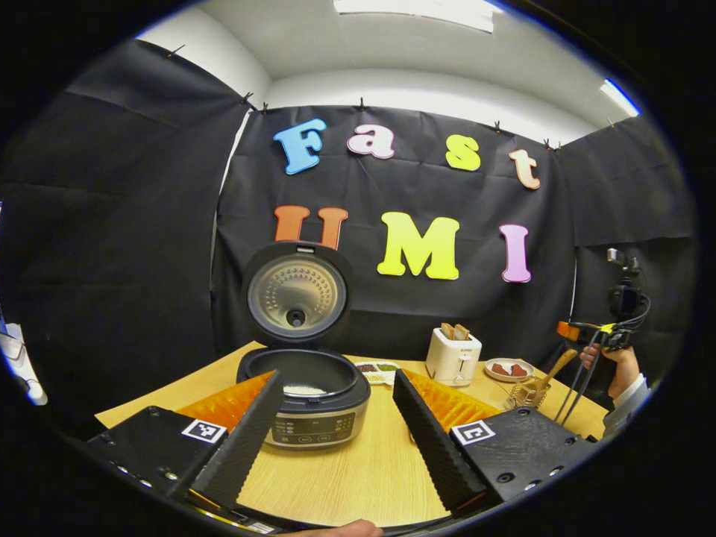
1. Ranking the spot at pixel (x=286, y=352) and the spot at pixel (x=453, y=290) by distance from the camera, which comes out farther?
spot at pixel (x=453, y=290)
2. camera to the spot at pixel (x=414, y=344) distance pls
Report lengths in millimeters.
880
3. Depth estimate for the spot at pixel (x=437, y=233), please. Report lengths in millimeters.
902
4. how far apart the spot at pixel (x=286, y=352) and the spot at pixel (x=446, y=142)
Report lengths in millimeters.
1117
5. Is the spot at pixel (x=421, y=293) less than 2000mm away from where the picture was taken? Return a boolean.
true
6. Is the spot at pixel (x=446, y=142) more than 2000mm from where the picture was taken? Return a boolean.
false
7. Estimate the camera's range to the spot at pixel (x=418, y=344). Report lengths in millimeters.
880
